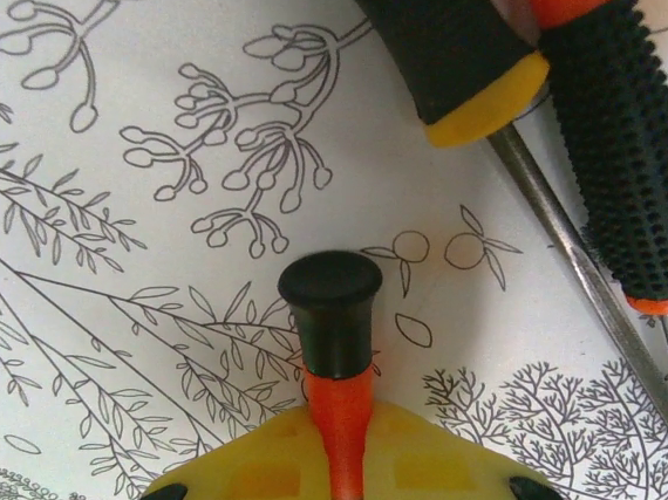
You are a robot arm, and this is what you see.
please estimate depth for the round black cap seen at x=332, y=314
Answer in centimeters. About 7.1 centimeters.
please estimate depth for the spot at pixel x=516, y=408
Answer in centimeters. About 8.9 centimeters.
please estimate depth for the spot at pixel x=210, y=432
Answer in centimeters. About 9.5 centimeters.
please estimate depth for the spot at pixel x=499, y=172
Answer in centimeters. About 7.0 centimeters.
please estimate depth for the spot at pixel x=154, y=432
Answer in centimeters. About 9.6 centimeters.
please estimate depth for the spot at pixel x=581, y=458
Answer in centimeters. About 9.4 centimeters.
